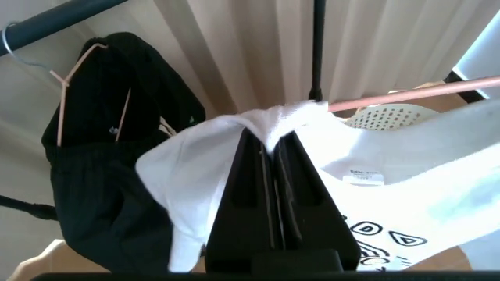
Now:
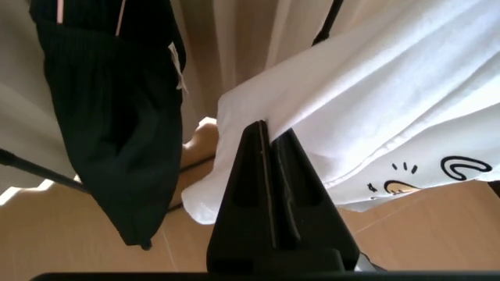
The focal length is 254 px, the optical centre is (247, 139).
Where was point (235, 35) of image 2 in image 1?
[248, 90]
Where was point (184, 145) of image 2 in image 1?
hidden
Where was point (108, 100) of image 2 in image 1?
[100, 188]
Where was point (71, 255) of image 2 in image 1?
out of view
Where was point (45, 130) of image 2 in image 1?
hidden
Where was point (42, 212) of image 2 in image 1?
hidden
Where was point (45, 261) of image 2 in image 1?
out of view
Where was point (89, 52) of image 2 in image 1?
[79, 160]
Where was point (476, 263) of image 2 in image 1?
out of view
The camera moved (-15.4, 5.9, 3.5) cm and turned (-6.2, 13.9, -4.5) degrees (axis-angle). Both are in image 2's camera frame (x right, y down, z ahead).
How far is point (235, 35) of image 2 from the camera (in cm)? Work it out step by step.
Match in image 1: (248, 90)
Lens distortion: small
Without the rotation = (248, 90) rotated by (6.2, -13.9, 4.5) degrees = (190, 57)
Shift in x = 190 - 235 = -45 px
Pixels from centre = 190 - 247 = -57 px
Depth = (focal length * move right - pixels from centre * move ahead) / shift = (254 * (-15.4) - (-57) * 3.5) / (-45) = (-3911.6 - (-199.5)) / (-45) = -3712.1 / (-45) = 82.5 cm
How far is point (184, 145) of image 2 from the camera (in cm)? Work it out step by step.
Match in image 1: hidden, so can't triangulate
Depth ~ 137.1 cm
